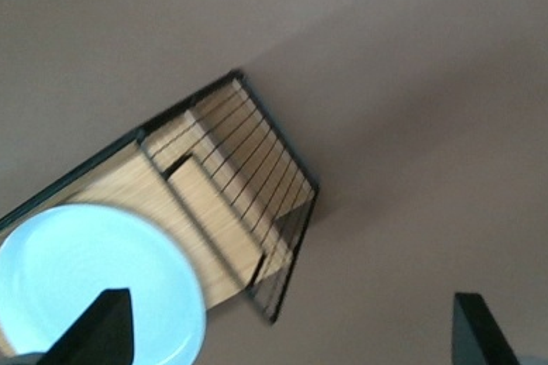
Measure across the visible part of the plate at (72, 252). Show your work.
True size ~ 17.5 cm
Edge pixels: (2, 248), (201, 344)
Size in the image = sqrt((201 - 2)**2 + (344 - 248)**2) = 221 px
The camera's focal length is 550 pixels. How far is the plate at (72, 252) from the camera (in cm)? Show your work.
Distance from the camera = focal length * true size / size in the image = 550 * 17.5 / 221 = 43.6 cm
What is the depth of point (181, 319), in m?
0.438
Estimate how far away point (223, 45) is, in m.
0.574
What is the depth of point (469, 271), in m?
0.607
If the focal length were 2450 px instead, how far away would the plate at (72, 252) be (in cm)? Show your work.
Distance from the camera = focal length * true size / size in the image = 2450 * 17.5 / 221 = 194.0 cm
